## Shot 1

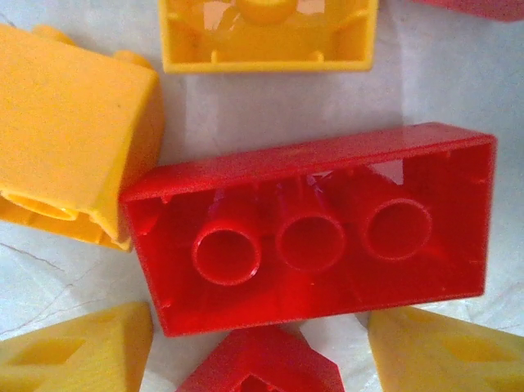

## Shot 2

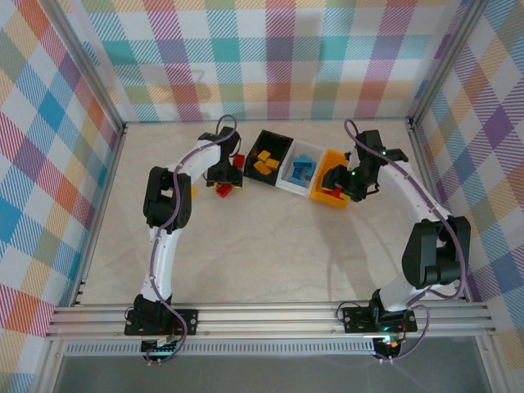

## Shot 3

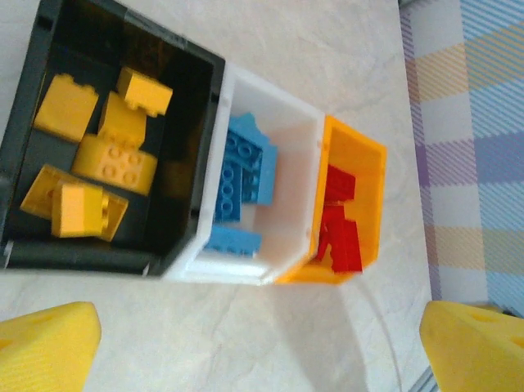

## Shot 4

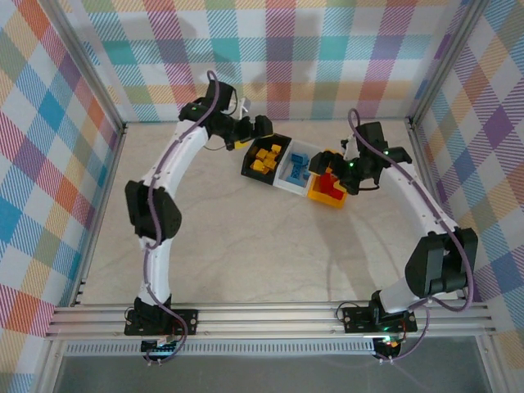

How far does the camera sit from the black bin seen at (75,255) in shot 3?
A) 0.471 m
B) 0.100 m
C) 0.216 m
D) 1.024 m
C
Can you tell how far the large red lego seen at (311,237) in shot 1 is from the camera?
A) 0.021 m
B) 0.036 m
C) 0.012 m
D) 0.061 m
D
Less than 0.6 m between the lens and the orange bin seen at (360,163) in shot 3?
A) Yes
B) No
A
